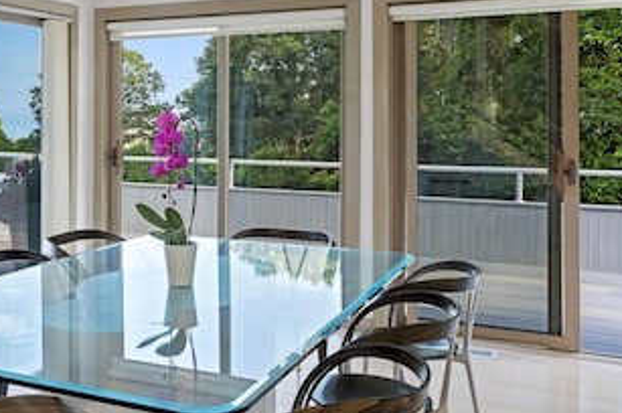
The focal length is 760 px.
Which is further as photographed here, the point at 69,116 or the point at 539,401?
the point at 69,116

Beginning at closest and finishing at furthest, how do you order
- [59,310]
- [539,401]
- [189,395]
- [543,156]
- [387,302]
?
1. [189,395]
2. [59,310]
3. [387,302]
4. [539,401]
5. [543,156]

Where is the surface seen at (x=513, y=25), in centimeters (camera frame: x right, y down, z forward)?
(118, -109, 468)

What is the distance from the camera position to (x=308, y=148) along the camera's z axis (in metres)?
5.19

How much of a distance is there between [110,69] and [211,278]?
3.08 metres

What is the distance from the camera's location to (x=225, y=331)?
2.14 m

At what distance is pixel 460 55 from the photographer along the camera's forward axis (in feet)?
15.8

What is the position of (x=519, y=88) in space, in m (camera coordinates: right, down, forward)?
(1.22, -0.72, 4.76)

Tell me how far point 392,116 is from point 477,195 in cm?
70

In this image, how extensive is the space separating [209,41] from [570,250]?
2663mm

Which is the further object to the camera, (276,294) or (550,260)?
(550,260)

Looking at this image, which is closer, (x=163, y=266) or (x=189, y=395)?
(x=189, y=395)

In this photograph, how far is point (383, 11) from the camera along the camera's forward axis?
186 inches

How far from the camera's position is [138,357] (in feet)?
6.10

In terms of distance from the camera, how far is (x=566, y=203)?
4.73 m

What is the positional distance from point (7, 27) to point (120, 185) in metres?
1.45

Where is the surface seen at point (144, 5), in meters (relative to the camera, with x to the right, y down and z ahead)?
(-1.19, -1.45, 5.23)

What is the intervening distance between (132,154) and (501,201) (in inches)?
102

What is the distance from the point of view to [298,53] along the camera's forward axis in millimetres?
5125

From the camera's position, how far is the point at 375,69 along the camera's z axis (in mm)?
4781

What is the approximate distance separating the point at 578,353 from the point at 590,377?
0.44 meters

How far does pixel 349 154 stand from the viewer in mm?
4889

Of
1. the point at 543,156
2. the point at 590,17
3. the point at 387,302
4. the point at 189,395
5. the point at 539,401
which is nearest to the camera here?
the point at 189,395
